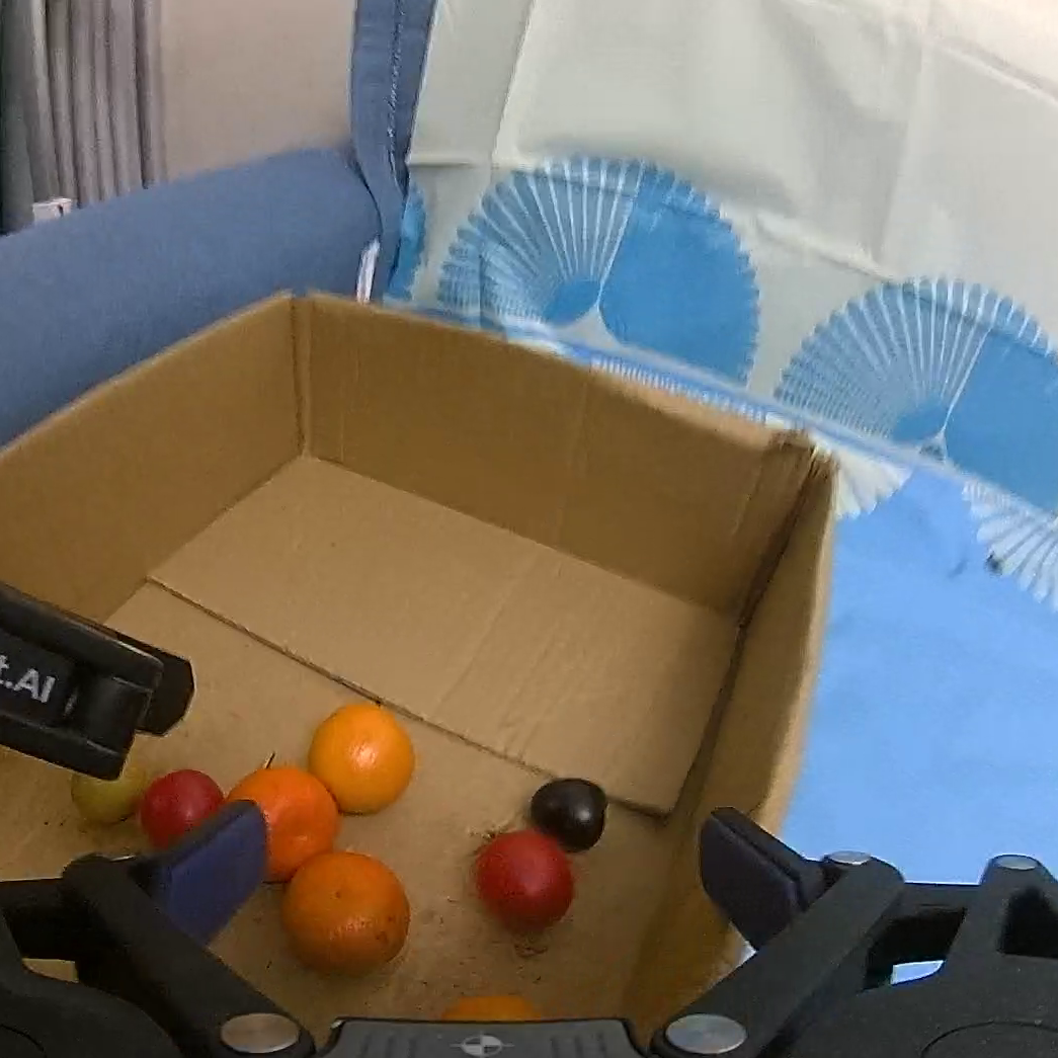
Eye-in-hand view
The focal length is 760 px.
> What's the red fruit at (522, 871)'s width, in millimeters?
About 32 millimeters.
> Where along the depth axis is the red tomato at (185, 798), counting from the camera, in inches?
About 9.3 inches.
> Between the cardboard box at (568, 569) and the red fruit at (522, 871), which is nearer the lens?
The red fruit.
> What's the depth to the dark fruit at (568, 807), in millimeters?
About 262 millimeters.
